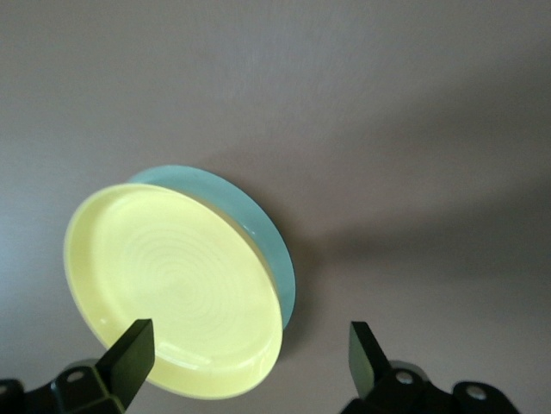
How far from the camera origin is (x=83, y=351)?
38.5 cm

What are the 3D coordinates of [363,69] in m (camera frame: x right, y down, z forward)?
(0.050, -0.081, 0.194)

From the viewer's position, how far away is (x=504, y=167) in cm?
18.6

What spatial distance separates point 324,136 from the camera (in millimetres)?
214

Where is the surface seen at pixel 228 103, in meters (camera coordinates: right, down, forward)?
(-0.034, -0.072, 0.228)

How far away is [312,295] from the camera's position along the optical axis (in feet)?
0.840

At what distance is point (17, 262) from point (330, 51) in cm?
39.8

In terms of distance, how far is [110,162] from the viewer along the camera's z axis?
280 millimetres

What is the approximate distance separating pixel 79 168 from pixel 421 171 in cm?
27.9

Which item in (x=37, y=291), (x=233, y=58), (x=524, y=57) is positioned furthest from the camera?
(x=37, y=291)

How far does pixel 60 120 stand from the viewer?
28.3 centimetres

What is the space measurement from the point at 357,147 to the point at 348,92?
3.3 centimetres

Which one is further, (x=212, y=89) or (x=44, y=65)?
(x=44, y=65)

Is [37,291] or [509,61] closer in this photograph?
[509,61]

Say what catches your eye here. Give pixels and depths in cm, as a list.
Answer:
- yellow plate (173, 289): 27.4 cm
- green plate (268, 242): 23.7 cm

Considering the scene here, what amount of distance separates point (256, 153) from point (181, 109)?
65 mm

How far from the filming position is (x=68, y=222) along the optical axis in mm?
321

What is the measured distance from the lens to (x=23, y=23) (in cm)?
26.3
